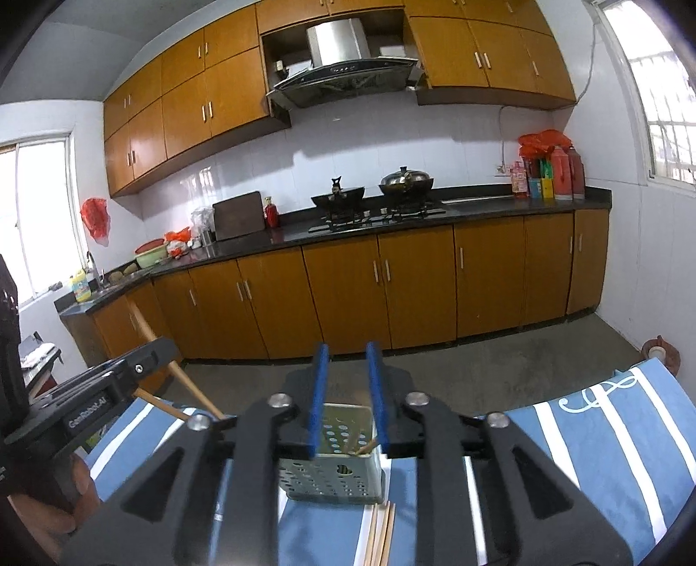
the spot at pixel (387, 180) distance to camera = 1.39 m.
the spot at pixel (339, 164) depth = 1.67 m.
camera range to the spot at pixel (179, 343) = 1.66 m.
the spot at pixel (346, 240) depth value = 1.28 m.
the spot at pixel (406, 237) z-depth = 1.24 m.
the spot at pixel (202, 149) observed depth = 1.46 m.
